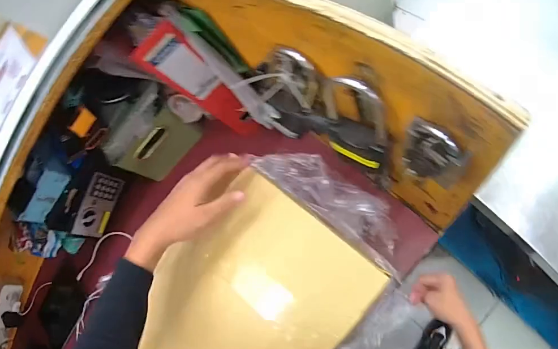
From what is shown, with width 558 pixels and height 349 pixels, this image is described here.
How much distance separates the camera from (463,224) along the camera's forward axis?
107.9 centimetres

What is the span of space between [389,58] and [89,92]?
626 millimetres

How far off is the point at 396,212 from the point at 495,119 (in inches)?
16.13

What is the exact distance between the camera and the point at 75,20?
1.058 feet

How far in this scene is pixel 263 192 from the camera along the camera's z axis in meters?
0.465

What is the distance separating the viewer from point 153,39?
432mm

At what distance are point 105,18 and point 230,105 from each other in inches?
12.04

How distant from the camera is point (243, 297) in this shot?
0.430 metres

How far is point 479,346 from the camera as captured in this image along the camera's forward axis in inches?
15.51

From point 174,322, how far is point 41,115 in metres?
0.338

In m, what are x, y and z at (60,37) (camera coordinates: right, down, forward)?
(-0.249, -0.171, 0.323)

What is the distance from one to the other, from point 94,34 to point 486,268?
1.250 m

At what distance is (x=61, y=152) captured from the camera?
2.052 feet

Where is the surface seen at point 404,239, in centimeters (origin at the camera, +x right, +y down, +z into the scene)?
(21.6, 10.6, 56.2)

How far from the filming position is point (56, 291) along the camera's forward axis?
2.750 feet

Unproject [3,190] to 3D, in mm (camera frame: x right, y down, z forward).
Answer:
(-339, -2, 332)

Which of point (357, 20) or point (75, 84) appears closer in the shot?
point (357, 20)

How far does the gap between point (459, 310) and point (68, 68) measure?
605mm

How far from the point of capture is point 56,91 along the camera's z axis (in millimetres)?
331
